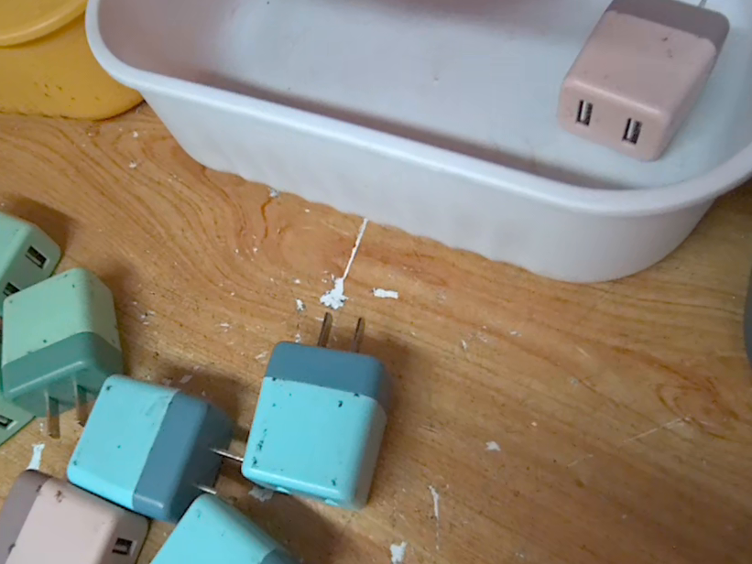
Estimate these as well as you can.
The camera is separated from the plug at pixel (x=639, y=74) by 0.214 m.
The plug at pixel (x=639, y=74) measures 0.042 m across.
